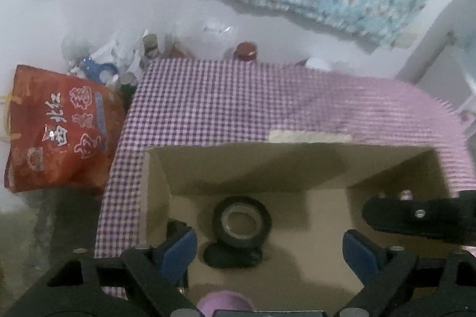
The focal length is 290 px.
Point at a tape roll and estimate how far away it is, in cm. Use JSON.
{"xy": [240, 221], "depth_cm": 31.3}
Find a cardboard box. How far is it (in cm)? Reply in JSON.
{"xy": [314, 189], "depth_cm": 34.9}
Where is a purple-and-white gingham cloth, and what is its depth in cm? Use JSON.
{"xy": [187, 101], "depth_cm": 38.1}
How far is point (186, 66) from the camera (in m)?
0.41
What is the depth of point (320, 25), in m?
0.82
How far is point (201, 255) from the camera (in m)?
0.30
